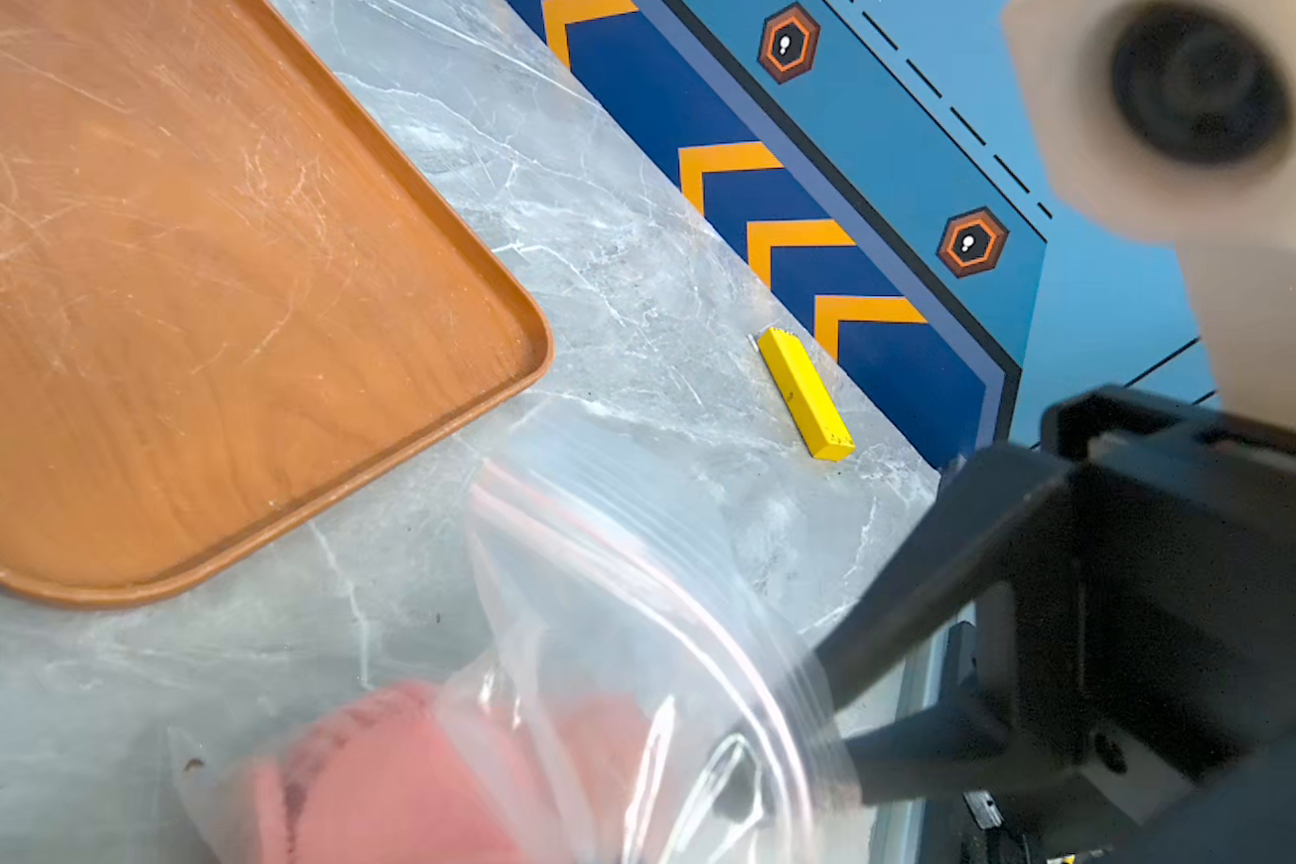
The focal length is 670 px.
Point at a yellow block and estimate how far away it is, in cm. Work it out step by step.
Position in the image: (823, 431)
Opposite edges: (772, 329), (838, 459)
Size in the image = sqrt((838 - 772)^2 + (459 - 329)^2) = 146 px
Actual size ≈ 9.4 cm
Depth = focal length * actual size / size in the image = 670 * 9.4 / 146 = 43.1 cm
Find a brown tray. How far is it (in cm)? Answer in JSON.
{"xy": [88, 253], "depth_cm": 20.9}
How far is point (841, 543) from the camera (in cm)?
38.3
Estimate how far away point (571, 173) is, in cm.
42.8
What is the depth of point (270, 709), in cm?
17.7
